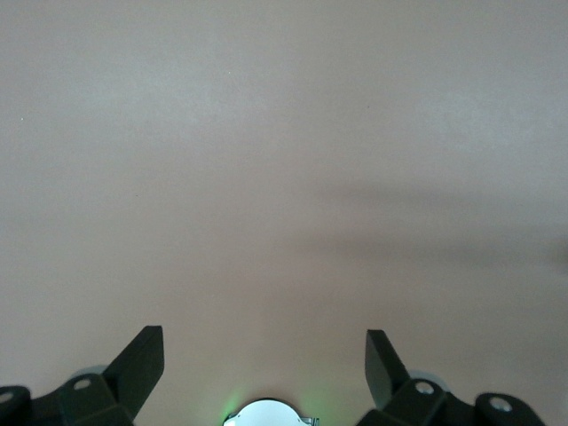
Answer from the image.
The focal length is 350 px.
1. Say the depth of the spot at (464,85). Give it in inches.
23.0
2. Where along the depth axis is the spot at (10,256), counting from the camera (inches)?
25.4
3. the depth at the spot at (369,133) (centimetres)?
60.1
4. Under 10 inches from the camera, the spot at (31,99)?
no
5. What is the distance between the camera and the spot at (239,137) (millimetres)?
599
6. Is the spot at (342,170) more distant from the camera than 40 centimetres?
yes
